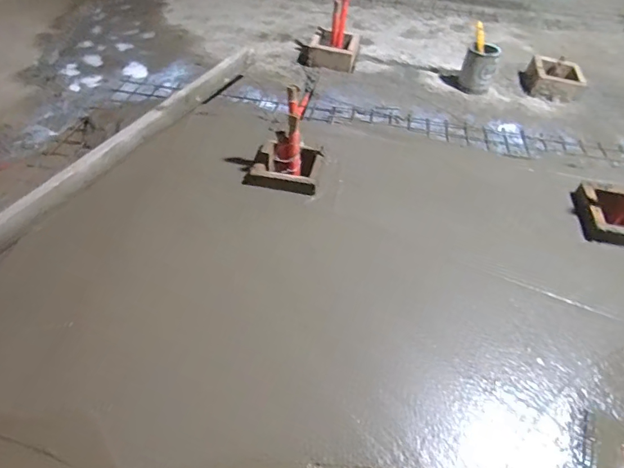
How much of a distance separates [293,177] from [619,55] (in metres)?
1.616

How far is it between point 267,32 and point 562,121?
1134 mm

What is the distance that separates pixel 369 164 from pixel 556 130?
0.667 m

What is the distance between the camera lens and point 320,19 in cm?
177.2

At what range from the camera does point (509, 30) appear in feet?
5.900

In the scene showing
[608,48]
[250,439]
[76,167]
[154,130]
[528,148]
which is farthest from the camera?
[608,48]

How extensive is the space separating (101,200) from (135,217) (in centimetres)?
7.5

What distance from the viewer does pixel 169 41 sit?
5.039 feet

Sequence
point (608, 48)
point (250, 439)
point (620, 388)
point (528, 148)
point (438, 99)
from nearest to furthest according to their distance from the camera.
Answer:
point (250, 439)
point (620, 388)
point (528, 148)
point (438, 99)
point (608, 48)

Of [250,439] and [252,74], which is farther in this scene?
[252,74]

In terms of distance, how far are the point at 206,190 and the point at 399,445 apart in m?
0.607

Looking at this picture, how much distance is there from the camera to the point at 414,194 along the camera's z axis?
37.18 inches

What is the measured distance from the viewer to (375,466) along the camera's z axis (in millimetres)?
555

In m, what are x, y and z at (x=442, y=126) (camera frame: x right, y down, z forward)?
(0.388, -0.319, 1.201)

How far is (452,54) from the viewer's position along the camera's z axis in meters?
1.600

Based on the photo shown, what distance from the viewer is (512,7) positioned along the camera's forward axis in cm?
190.7

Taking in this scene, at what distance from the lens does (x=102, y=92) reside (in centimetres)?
125.6

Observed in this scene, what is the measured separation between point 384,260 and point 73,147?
83.8 cm

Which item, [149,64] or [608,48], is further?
[608,48]

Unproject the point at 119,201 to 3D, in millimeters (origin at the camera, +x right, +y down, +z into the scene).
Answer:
(-375, -64, 784)

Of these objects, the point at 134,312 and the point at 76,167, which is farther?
the point at 76,167

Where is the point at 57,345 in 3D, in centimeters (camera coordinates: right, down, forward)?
(-41.5, 18.2, 65.9)

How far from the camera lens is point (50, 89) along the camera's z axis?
121.0 cm
